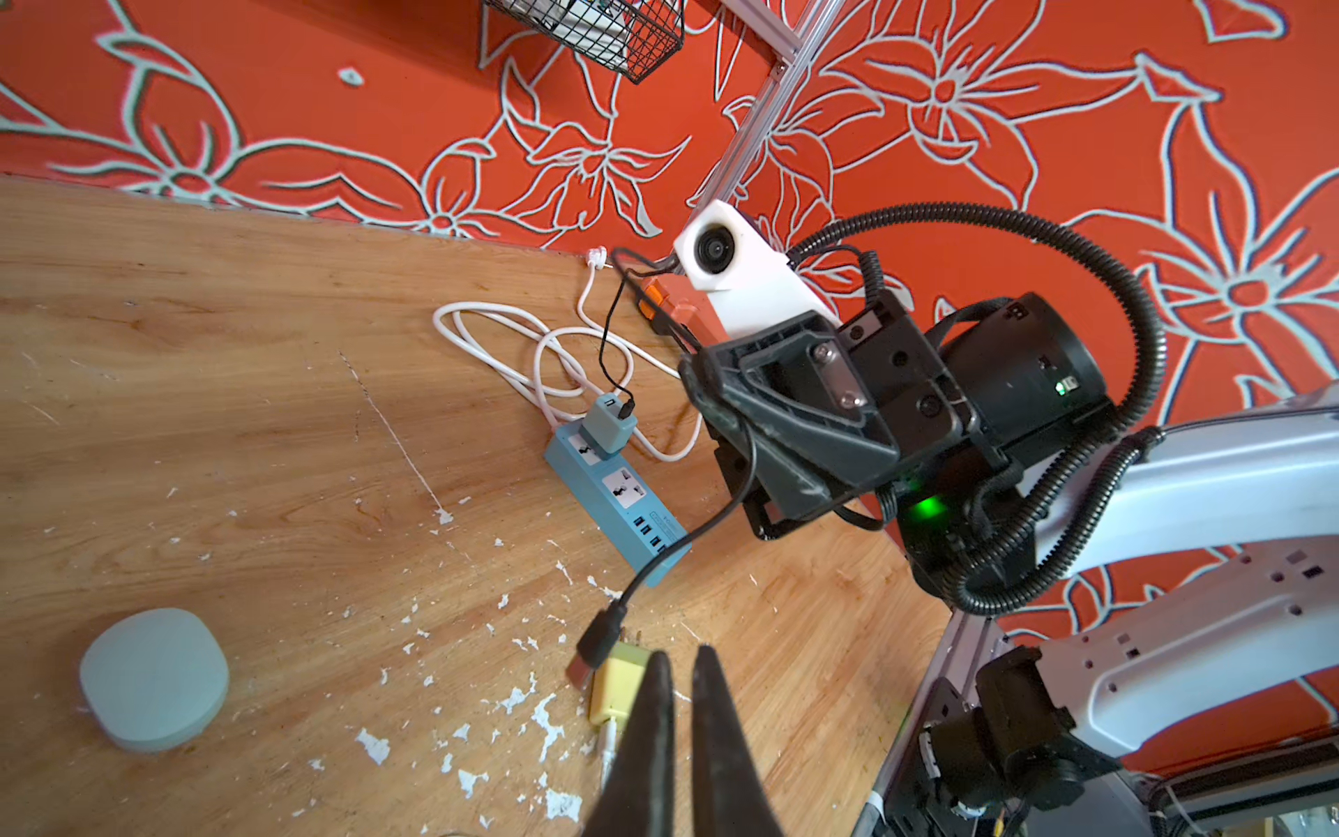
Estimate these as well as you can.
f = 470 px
longest extent of the blue power strip = 141 mm
breadth of the blue power strip = 55 mm
the blue power strip depth estimate = 417 mm
